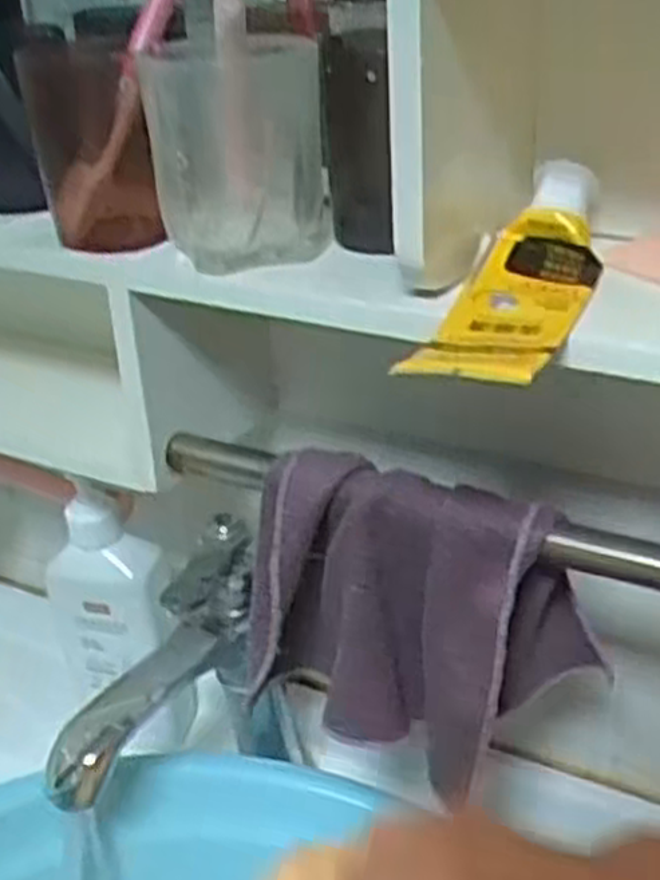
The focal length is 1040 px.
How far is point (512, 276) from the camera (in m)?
0.367
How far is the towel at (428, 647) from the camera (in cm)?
50.2
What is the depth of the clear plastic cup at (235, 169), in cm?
44.6
